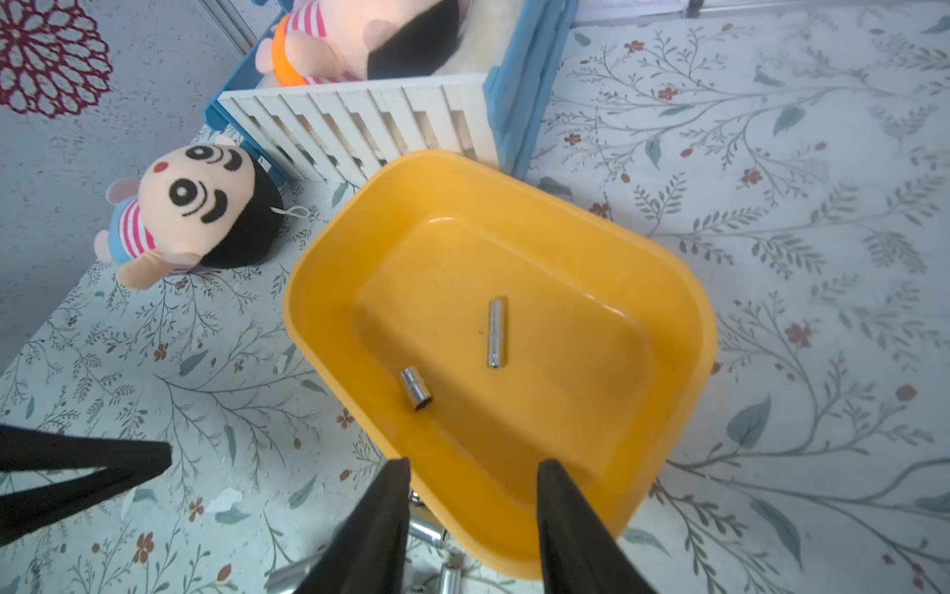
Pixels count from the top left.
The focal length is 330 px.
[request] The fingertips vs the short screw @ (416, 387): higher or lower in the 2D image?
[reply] lower
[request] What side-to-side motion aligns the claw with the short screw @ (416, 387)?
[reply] 3.9 centimeters to the left
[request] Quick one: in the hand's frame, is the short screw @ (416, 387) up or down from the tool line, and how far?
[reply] 7.1 centimeters down
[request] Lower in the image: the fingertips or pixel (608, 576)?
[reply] pixel (608, 576)
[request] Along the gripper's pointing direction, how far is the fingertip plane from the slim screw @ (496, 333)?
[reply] approximately 13.7 centimeters
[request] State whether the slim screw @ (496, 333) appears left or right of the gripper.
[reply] right
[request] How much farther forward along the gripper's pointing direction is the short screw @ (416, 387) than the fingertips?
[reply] approximately 11.6 centimeters
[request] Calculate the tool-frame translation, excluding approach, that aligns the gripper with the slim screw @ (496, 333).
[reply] 1.7 centimeters to the right; 4.3 centimeters down
